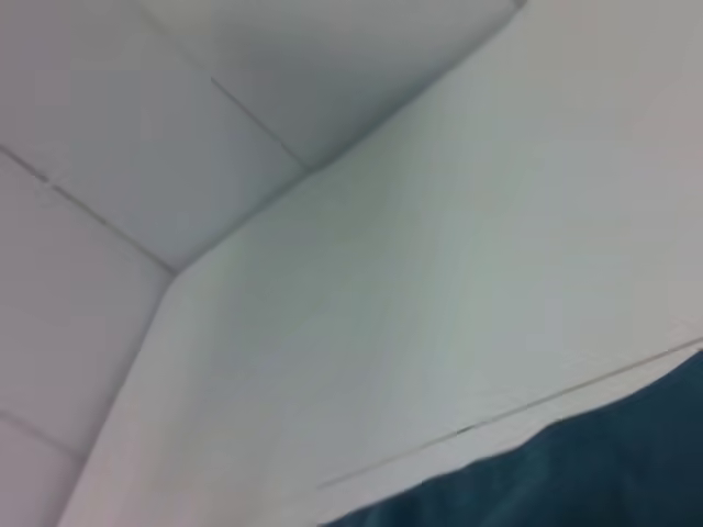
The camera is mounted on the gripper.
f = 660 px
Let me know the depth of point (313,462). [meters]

roughly 0.570 meters

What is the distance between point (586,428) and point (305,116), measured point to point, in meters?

roughly 0.695 meters

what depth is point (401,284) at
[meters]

roughly 0.646 meters

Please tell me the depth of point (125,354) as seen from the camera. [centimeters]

roughly 111.3 centimeters

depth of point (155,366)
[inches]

roughly 40.3 inches

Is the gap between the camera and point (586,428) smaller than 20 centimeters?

no

